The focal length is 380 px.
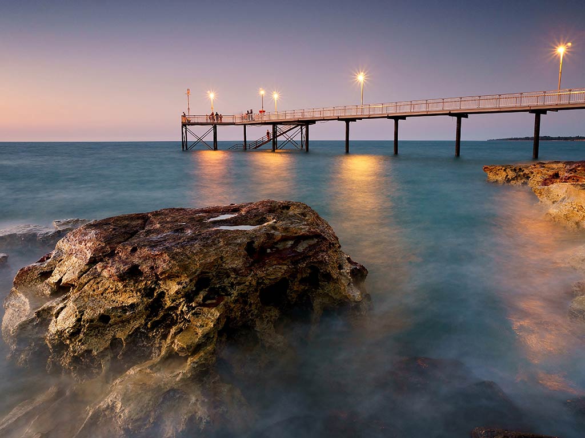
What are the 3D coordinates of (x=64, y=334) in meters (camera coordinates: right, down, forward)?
(-2.37, 1.20, 3.96)

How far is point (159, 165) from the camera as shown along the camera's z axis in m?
35.8

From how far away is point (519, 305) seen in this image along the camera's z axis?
19.7 feet

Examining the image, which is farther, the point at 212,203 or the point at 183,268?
the point at 212,203

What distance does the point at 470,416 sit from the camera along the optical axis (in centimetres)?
379

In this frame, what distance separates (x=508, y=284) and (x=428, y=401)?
381cm

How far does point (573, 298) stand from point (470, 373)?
271cm

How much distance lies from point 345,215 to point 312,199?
168 inches

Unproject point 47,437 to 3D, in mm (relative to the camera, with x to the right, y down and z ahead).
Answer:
(-2247, 2001, 3498)

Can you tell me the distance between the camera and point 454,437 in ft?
11.9

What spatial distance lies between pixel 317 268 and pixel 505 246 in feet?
21.1

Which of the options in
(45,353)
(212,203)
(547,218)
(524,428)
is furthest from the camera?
(212,203)

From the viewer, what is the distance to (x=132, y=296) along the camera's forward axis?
153 inches

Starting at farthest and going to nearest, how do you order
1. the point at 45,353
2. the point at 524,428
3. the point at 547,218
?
the point at 547,218
the point at 45,353
the point at 524,428

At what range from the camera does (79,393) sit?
12.8 feet

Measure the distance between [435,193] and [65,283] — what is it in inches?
663

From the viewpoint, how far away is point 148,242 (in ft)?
14.0

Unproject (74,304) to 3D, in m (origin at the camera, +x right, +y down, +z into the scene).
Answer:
(-2.28, 0.89, 4.00)

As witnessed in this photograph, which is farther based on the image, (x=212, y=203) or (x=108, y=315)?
(x=212, y=203)

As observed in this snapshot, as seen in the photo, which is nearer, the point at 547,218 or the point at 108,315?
the point at 108,315

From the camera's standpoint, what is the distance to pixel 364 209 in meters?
14.5

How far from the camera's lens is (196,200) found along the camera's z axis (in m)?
18.0

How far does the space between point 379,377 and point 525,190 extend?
1500 cm
